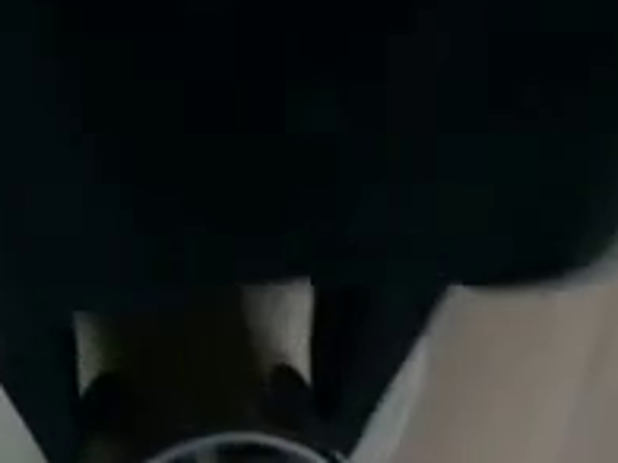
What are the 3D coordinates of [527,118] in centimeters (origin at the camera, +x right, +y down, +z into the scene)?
(1.0, -0.5, 5.2)

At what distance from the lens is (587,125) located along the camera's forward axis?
53 millimetres

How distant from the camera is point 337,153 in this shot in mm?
50

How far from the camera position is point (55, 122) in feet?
0.151

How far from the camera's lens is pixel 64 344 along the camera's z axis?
14.2 centimetres

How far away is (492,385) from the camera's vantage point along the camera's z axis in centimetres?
22.9

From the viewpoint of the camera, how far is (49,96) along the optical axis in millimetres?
45

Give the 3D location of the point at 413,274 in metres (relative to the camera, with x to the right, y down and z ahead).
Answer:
(0.005, 0.002, 0.056)

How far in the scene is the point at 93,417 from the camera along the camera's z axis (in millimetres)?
154

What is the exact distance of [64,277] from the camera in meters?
0.052

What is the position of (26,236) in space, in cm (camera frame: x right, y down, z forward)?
(-1.4, 0.0, 5.1)

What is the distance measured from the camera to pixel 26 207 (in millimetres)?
49
